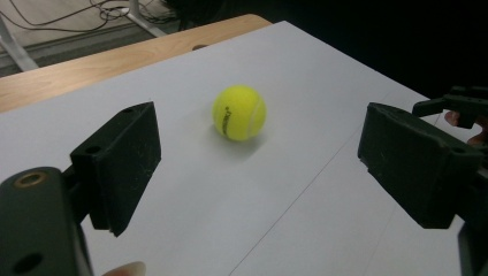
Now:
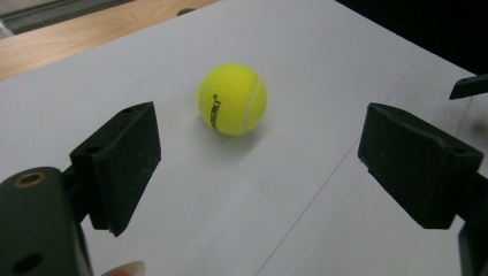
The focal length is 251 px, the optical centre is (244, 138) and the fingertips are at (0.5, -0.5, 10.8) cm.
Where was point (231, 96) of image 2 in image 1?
[239, 108]
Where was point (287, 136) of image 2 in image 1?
[283, 143]
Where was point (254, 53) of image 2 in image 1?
[257, 80]
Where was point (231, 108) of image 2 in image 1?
[239, 117]
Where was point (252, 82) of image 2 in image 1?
[255, 98]
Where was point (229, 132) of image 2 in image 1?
[236, 138]
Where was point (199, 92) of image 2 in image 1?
[214, 105]
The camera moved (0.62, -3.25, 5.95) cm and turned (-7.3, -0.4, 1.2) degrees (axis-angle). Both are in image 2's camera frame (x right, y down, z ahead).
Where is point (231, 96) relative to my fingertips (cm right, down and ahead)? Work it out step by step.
Match in image 1: (239, 108)
Lens distortion: small
Corrected for the turn = (239, 108) rotated by (7.3, 0.4, -1.2) degrees = (240, 75)
Disparity in y = 75 − 96 = -21 px
Pixels from centre = 75 − 138 = -63 px
Depth = (focal length × move down − pixels from centre × move ahead) ÷ disparity = (251 × (-3.25) − (-63) × 5.95) ÷ (-21) = (-815.75 − (-374.85)) ÷ (-21) = -440.9 ÷ (-21) = 21.0 cm
Right of the camera = (x − centre x) × depth ÷ focal length = (231 − 244) × 21.0 ÷ 251 = -1.1 cm
Down from the camera = (y − centre y) × depth ÷ focal length = (96 − 138) × 21.0 ÷ 251 = -3.5 cm
Offset = (right, down, depth) − fingertips = (-1.1, -3.5, 21.0) − (0.5, -0.5, 10.8) = (-1.6, -3.0, 10.2) cm
Between the fingers? no
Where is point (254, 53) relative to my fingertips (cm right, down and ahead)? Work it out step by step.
Match in image 1: (257, 80)
Lens distortion: small
Corrected for the turn = (257, 80) rotated by (7.3, 0.4, -1.2) degrees = (258, 45)
Disparity in y = 45 − 53 = -8 px, too small to triangulate
Estimated depth ≈ 34.2 cm
Right of the camera = (x − centre x) × depth ÷ focal length = (254 − 244) × 34.2 ÷ 251 = 1.4 cm
Down from the camera = (y − centre y) × depth ÷ focal length = (53 − 138) × 34.2 ÷ 251 = -11.6 cm
Offset = (right, down, depth) − fingertips = (1.4, -11.6, 34.2) − (0.5, -0.5, 10.8) = (0.9, -11.1, 23.4) cm
Between the fingers? no
